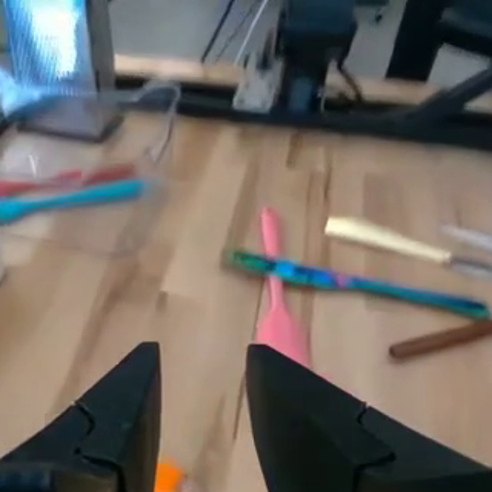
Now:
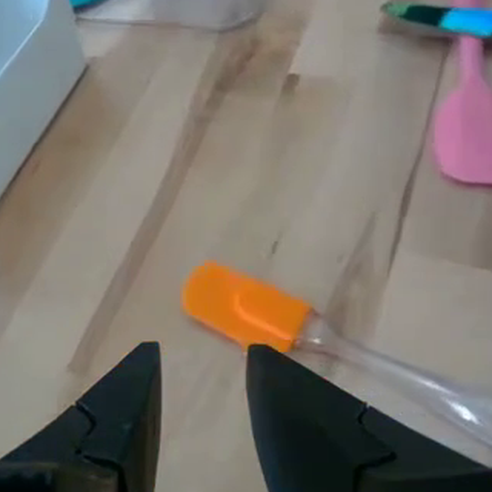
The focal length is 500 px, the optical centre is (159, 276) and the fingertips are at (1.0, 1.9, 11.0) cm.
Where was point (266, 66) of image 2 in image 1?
[145, 285]
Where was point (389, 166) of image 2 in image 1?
[231, 364]
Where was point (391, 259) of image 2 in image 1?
[235, 428]
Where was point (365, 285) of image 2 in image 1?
[219, 451]
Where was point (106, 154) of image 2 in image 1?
[22, 348]
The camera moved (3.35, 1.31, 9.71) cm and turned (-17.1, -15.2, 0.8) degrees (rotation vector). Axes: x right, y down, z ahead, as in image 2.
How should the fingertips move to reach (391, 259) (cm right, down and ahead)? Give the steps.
Same point in image 1: (235, 428)
Lens distortion: small, but there's too little parallax to triangulate reliably
Depth ≈ 23.7 cm
Right of the camera = (x − centre x) × depth ÷ focal length = (391 − 159) × 23.7 ÷ 500 = 11.0 cm
Down from the camera = (y − centre y) × depth ÷ focal length = (259 − 276) × 23.7 ÷ 500 = -0.8 cm
Offset = (right, down, depth) − fingertips = (11.0, -0.8, 23.7) − (1.0, 1.9, 11.0) = (10.0, -2.7, 12.7) cm
Would the fingertips close on that exact spot? no
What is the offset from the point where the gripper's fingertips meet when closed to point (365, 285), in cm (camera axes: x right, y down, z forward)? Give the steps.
Same point in image 1: (219, 451)
Lens distortion: small, but there's too little parallax to triangulate reliably
Depth ≈ 23.4 cm
Right of the camera = (x − centre x) × depth ÷ focal length = (365 − 159) × 23.4 ÷ 500 = 9.6 cm
Down from the camera = (y − centre y) × depth ÷ focal length = (285 − 276) × 23.4 ÷ 500 = 0.4 cm
Offset = (right, down, depth) − fingertips = (9.6, 0.4, 23.4) − (1.0, 1.9, 11.0) = (8.6, -1.5, 12.4) cm
Would the fingertips close on that exact spot? no
